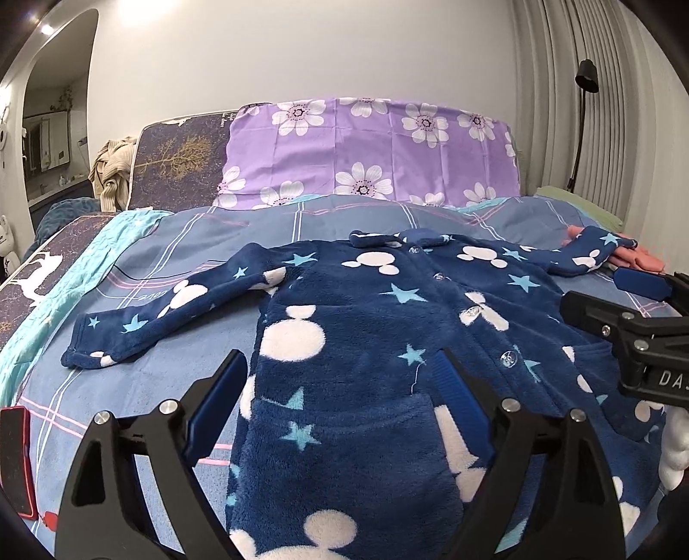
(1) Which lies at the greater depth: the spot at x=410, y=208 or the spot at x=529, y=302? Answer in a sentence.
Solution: The spot at x=410, y=208 is deeper.
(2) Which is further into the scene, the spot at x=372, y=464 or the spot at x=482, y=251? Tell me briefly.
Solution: Farther: the spot at x=482, y=251
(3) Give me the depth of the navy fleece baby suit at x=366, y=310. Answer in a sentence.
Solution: The navy fleece baby suit at x=366, y=310 sits about 28.0cm away.
